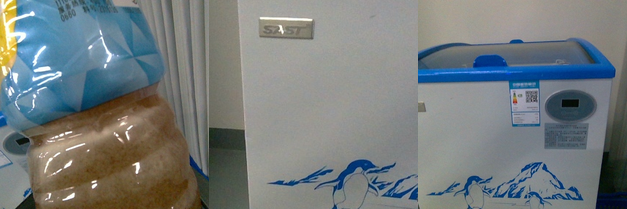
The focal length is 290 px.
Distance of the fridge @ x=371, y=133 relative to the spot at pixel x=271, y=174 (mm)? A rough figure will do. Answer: 182 millimeters
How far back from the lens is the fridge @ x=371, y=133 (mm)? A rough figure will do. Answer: 449 millimeters
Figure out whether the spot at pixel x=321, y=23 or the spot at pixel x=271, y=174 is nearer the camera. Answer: the spot at pixel x=321, y=23
